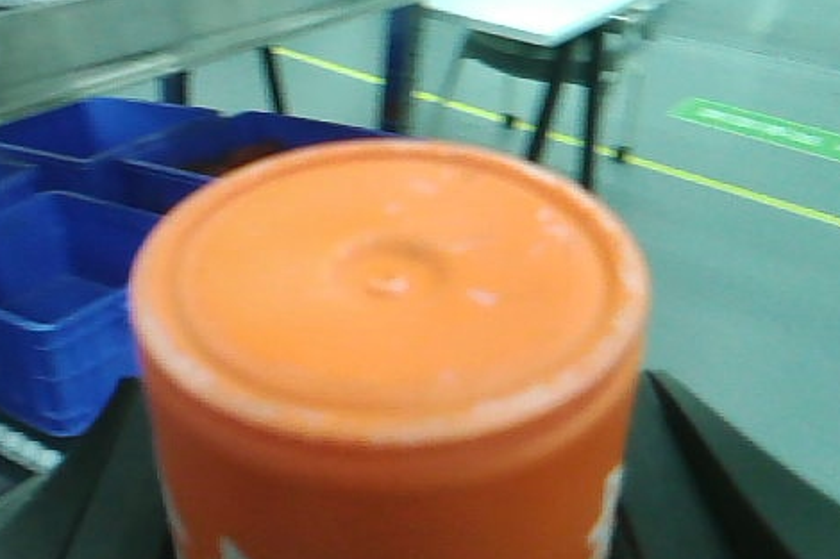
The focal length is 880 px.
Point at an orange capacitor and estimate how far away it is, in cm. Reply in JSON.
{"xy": [390, 384], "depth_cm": 7.1}
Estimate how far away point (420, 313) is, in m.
0.078
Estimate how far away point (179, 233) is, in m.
0.088
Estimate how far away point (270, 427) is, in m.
0.069
